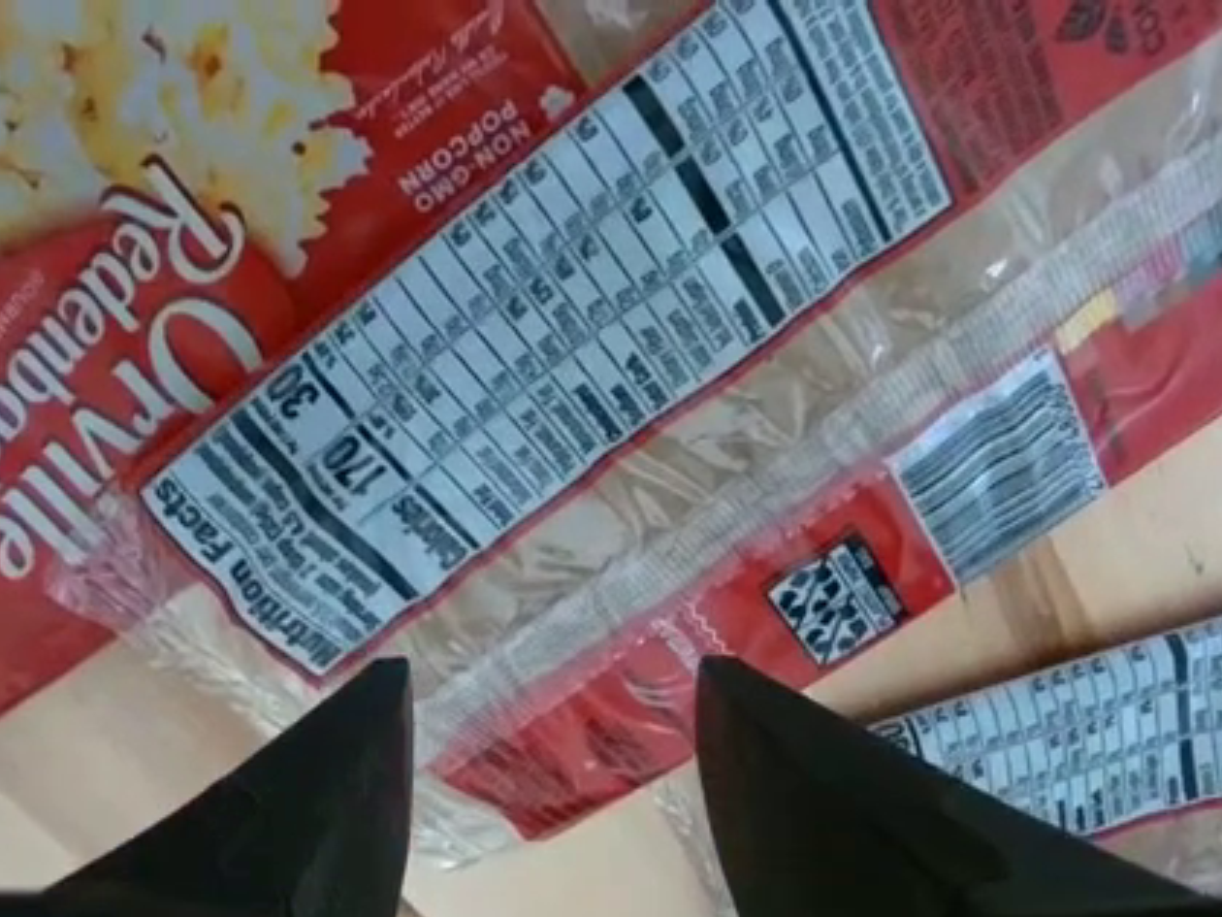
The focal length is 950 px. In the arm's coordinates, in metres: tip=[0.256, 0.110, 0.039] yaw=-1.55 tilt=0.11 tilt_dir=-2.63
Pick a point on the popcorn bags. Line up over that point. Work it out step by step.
Popcorn bags: pixel (513, 379)
Where the gripper would land: (538, 553)
Offset right in the picture ≈ -0.003 m
Offset up in the picture ≈ 0.027 m
Picture right, in the arm's axes = (cos(yaw), sin(yaw)) = (cos(-1.55), sin(-1.55)) = (0.021, -1.000)
Picture up, in the arm's axes = (-sin(yaw), cos(yaw)) = (1.000, 0.021)
Move = offset right × picture right + offset up × picture up = -0.003 × (0.021, -1.000) + 0.027 × (1.000, 0.021) = (0.027, 0.004) m
New position = tip + move = (0.256, 0.110) + (0.027, 0.004) = (0.283, 0.114) m
Length of the move = √(0.027² + 0.004²) = 0.027 m
Lined up already (within 0.02 m)? 0.027 ≥ 0.02, so no
